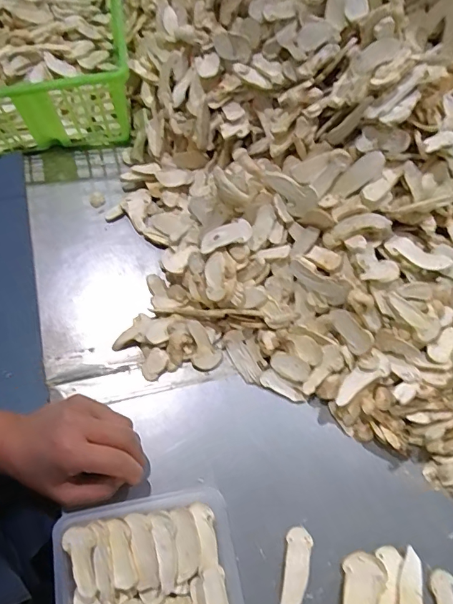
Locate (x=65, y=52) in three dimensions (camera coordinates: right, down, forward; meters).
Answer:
(-0.210, -0.319, 0.567)

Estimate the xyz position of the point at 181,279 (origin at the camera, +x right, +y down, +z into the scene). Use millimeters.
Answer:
(-49, -21, 453)

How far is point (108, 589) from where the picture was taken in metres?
0.33

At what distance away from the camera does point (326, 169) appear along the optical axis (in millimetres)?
439

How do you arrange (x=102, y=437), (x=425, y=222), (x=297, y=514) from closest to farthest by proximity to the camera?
1. (x=102, y=437)
2. (x=297, y=514)
3. (x=425, y=222)

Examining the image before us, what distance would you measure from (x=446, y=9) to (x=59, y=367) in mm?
559

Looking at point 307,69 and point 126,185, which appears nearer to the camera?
point 307,69

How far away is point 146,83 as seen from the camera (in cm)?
53.5

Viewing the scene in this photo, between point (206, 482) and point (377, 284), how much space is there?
0.25m

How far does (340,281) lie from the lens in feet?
1.38

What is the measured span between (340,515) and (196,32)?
1.728 feet

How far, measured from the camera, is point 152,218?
1.651 feet

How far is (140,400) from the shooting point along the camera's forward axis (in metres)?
0.42

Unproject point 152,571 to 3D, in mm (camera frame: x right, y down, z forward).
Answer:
(-61, 220, 330)

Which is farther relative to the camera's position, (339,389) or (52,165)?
(52,165)

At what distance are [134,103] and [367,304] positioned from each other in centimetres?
39.8

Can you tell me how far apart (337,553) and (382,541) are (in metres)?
0.04

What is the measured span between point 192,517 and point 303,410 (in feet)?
0.49

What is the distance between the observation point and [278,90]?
0.47 meters

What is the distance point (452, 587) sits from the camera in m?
0.37

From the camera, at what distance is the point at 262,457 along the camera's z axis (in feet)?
1.33

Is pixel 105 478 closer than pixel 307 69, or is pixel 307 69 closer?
pixel 105 478

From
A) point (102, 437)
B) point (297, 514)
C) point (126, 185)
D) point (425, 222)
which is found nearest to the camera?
point (102, 437)
